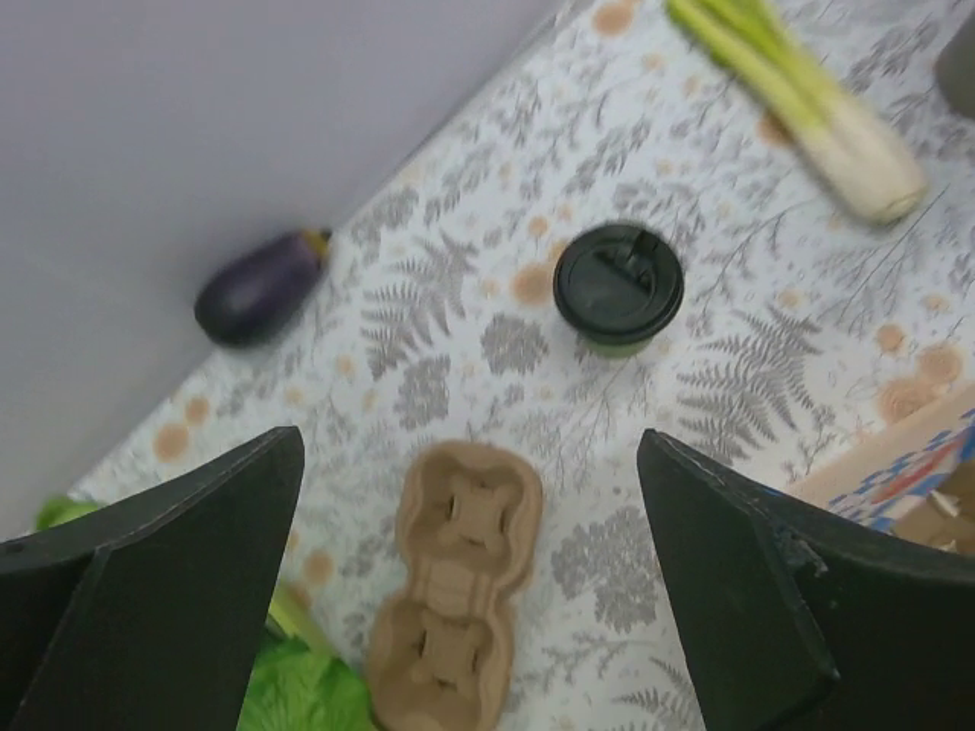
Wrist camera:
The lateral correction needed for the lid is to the right.
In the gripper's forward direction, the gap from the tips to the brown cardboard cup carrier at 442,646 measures 51 mm.
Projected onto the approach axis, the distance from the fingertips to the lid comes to 234 mm.
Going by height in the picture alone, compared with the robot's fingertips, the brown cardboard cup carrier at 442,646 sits lower.
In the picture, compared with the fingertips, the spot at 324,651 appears lower.
